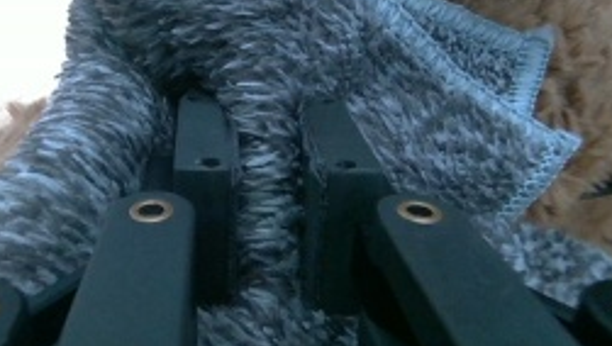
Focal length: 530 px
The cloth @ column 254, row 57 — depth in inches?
about 4.0 inches
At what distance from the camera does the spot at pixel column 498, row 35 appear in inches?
about 5.3 inches
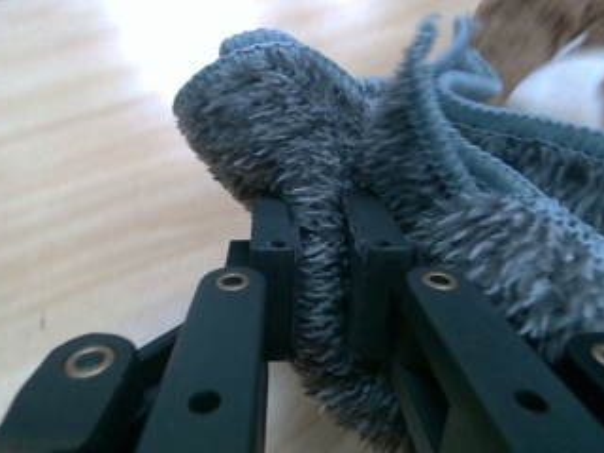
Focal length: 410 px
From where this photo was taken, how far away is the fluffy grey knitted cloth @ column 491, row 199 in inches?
about 3.7 inches
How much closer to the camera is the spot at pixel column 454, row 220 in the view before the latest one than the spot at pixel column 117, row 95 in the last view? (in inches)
7.1 inches
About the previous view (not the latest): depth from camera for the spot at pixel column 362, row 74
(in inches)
about 4.4 inches
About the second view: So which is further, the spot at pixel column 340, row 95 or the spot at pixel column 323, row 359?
the spot at pixel column 340, row 95
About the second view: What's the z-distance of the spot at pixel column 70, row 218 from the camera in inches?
about 8.2 inches
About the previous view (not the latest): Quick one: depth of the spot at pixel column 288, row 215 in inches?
about 3.8 inches
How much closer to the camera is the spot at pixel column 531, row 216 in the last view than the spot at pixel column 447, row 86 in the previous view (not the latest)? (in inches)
0.9 inches
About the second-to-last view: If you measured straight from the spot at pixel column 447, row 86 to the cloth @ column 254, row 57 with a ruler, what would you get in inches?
about 1.6 inches
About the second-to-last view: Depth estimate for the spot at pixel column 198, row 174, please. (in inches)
about 3.2 inches
